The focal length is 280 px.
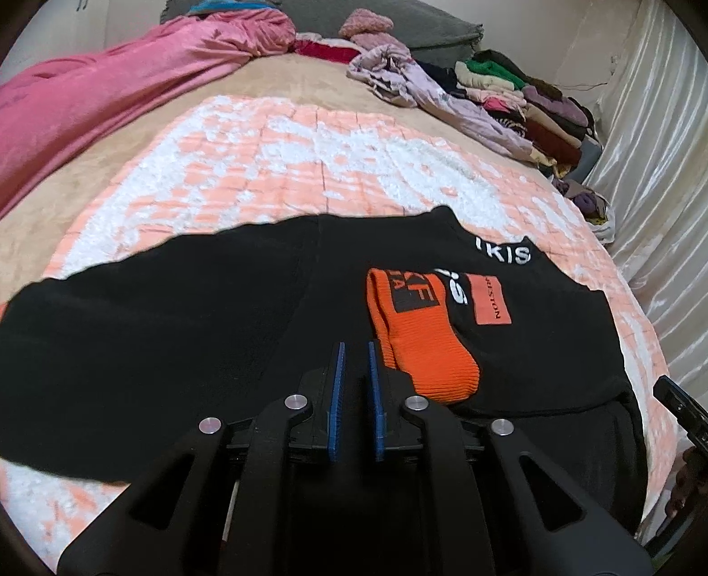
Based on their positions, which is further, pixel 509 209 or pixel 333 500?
pixel 509 209

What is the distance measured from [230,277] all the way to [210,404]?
0.240 feet

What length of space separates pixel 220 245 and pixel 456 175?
0.362m

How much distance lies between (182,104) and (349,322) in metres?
0.523

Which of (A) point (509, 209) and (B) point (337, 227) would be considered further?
(A) point (509, 209)

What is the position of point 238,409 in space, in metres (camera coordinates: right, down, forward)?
(-0.052, 0.055, 0.109)

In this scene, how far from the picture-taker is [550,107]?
3.707ft

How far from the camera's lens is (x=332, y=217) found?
202 mm

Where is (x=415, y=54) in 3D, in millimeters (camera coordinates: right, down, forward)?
(390, -1490, 1277)

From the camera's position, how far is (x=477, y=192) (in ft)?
1.210

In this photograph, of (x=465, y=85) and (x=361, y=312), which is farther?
(x=465, y=85)

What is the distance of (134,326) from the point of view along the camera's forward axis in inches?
4.57

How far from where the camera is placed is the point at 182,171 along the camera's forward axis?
225 mm

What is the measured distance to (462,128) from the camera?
64.6cm

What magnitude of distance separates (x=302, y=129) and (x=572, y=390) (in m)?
0.438

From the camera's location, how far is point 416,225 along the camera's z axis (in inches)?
8.82

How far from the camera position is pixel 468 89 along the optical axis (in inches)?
50.56

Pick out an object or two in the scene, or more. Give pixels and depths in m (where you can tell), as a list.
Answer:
- black sweater [174, 320]: 0.125 m
- orange-and-white blanket [310, 166]: 0.280 m
- pink duvet [107, 94]
